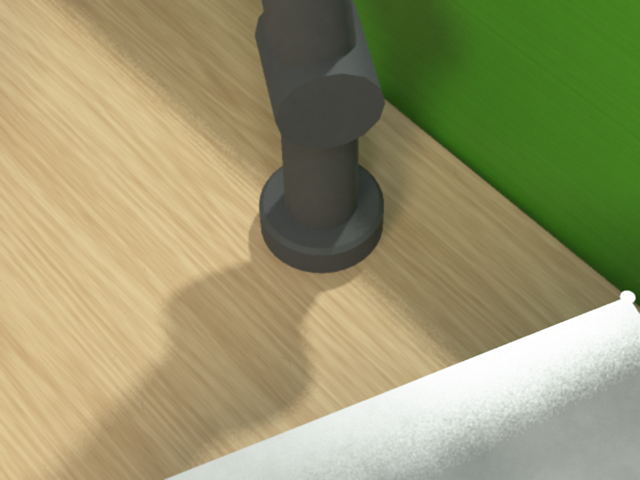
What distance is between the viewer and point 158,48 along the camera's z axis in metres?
1.251

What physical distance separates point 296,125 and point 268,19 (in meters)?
0.084

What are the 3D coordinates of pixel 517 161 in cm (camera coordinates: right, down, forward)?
(16.8, -6.7, 111.0)

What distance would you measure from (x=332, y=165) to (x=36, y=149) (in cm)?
31.6

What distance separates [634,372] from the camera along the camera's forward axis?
0.812 m

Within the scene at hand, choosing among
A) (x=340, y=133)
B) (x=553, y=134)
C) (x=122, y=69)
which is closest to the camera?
(x=340, y=133)

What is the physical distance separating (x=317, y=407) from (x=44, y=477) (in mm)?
217

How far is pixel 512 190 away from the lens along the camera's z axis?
3.750 ft

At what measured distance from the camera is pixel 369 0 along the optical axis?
1148 mm

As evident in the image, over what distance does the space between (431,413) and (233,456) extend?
4.86 inches

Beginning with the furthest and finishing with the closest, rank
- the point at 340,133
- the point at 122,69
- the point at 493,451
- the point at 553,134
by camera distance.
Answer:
1. the point at 122,69
2. the point at 553,134
3. the point at 340,133
4. the point at 493,451

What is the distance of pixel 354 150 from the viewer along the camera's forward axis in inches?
40.25

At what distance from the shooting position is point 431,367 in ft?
3.431

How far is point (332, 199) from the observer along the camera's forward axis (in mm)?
1050

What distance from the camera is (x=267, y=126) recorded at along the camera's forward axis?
3.914ft

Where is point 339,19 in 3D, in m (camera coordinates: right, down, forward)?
(0.013, -0.151, 0.892)

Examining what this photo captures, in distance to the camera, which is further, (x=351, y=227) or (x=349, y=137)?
(x=351, y=227)

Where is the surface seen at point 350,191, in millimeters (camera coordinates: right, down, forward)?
(25, -39, 1056)

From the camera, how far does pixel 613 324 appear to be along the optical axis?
832 millimetres

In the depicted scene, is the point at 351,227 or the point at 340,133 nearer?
the point at 340,133

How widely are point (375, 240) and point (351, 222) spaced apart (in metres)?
0.029

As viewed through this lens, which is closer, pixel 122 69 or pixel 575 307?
pixel 575 307

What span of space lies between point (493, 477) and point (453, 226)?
38.5 centimetres
